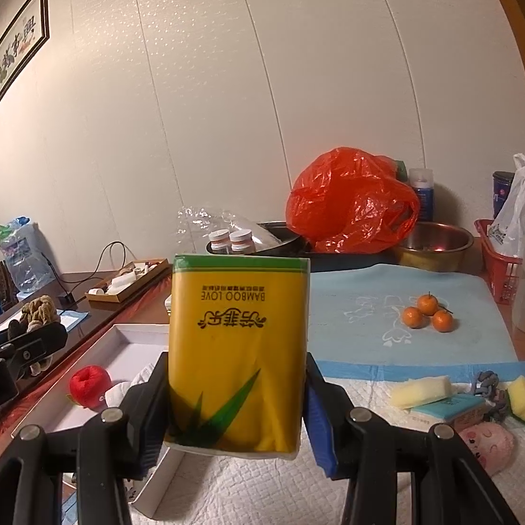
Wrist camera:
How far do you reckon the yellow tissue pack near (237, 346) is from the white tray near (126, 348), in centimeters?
~48.4cm.

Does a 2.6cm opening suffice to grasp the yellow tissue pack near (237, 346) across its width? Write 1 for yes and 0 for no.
0

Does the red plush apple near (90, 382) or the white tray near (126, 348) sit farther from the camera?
The white tray.

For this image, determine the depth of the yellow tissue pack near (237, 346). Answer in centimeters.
~9.8cm.

